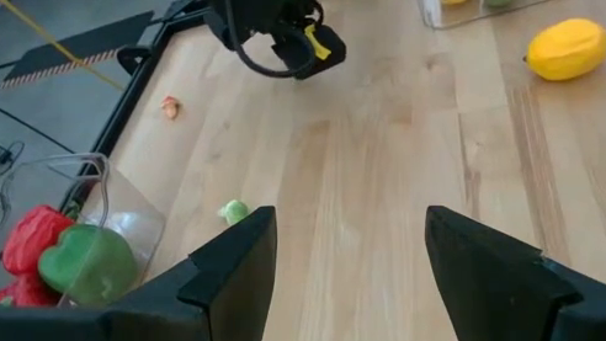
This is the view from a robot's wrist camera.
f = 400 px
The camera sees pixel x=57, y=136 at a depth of 252.8 cm.
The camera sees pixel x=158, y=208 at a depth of 49.6 cm.
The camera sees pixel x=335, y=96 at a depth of 48.9 cm.
